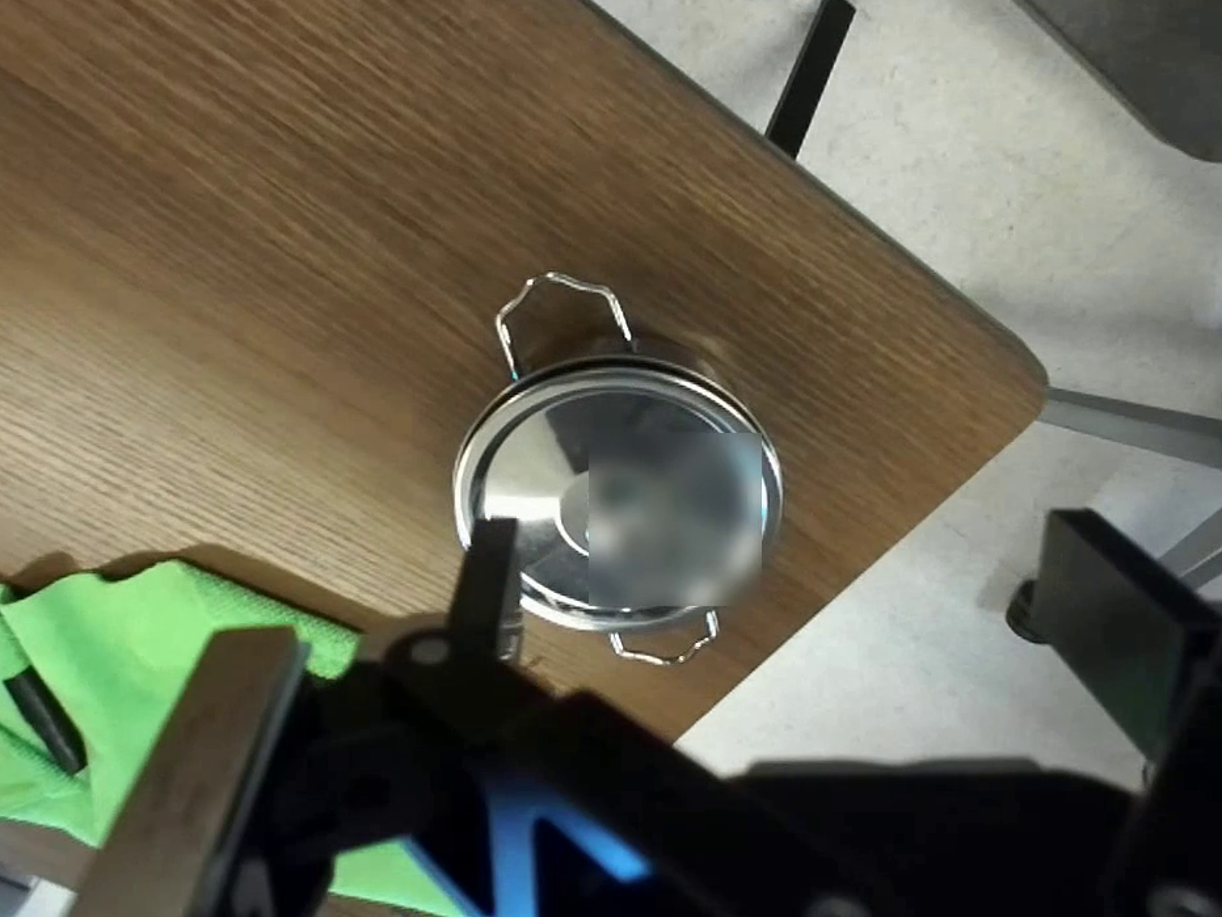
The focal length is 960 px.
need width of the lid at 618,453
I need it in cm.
about 9.8 cm
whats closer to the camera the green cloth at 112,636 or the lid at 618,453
the lid
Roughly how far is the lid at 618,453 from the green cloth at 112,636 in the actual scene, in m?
about 0.218 m
